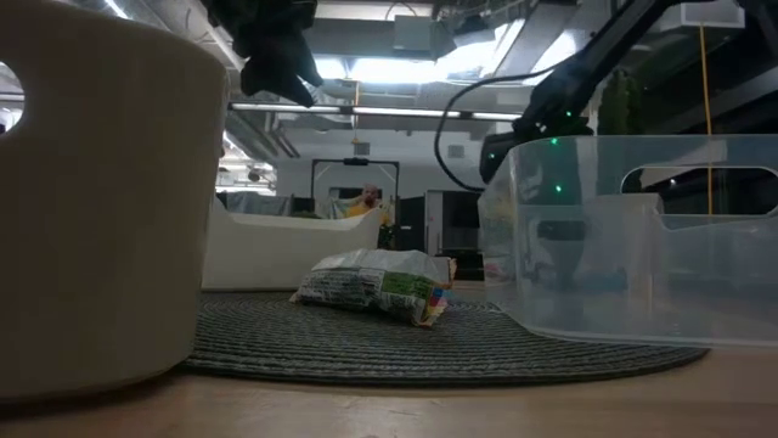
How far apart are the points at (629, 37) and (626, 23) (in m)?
0.02
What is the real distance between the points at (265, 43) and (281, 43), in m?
0.02
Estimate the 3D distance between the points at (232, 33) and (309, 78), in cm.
10.0
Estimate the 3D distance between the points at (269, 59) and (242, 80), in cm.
4.4
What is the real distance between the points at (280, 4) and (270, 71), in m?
0.09
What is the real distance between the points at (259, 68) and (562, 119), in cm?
39.6
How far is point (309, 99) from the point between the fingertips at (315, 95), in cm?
2.1
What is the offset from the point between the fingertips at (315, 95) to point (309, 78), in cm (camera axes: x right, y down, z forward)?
-0.1, -1.0, -2.7
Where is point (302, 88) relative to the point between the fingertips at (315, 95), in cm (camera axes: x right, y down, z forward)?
-1.9, -1.5, 2.0
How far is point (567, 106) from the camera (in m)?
0.52
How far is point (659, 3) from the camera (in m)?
0.48
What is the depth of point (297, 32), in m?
0.41
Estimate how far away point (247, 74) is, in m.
0.48
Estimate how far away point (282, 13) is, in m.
0.40
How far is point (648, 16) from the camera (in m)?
0.49
